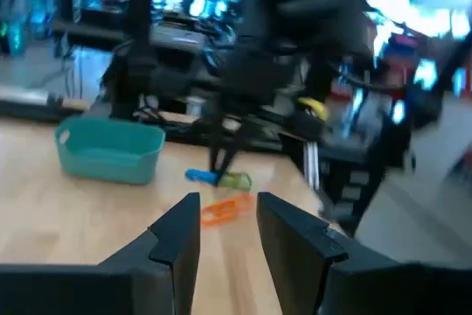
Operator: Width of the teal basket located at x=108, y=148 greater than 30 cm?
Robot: no
